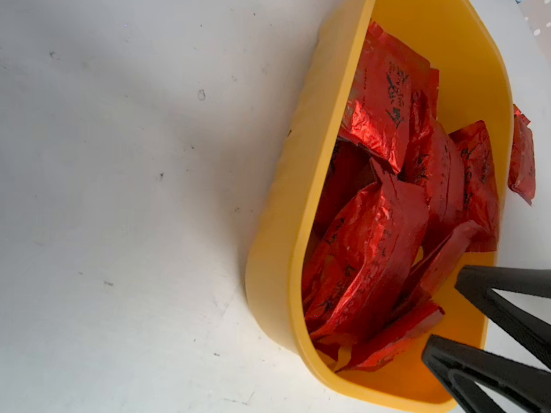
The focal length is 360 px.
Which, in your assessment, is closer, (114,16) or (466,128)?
(114,16)

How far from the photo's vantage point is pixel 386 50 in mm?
225

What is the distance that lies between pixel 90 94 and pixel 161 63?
0.121 ft

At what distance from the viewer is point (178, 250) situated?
186 millimetres

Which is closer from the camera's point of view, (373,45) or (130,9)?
(130,9)

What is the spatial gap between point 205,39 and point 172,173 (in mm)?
72

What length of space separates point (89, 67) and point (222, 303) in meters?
0.121

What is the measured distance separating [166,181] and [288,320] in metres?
0.091

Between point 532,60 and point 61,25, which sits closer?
point 61,25

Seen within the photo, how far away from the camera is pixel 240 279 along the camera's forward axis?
0.202 metres

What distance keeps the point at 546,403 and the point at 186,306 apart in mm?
154

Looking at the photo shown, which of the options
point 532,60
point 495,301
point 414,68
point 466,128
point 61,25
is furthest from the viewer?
point 532,60

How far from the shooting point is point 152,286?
17.8cm

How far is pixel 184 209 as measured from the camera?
7.46 inches

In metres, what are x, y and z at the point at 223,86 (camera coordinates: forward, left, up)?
(0.208, 0.027, 0.061)

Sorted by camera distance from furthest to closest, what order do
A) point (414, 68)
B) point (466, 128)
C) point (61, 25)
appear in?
point (466, 128) → point (414, 68) → point (61, 25)

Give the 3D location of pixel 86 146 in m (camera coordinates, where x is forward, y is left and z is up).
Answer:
(0.170, 0.081, 0.024)

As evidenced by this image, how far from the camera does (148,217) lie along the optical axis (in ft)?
0.591

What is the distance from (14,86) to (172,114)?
61mm

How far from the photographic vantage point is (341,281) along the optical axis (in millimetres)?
166

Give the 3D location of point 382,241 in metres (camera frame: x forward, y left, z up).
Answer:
(0.163, -0.050, -0.016)

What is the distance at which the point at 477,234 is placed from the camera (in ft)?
0.709

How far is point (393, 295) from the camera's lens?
18.6cm
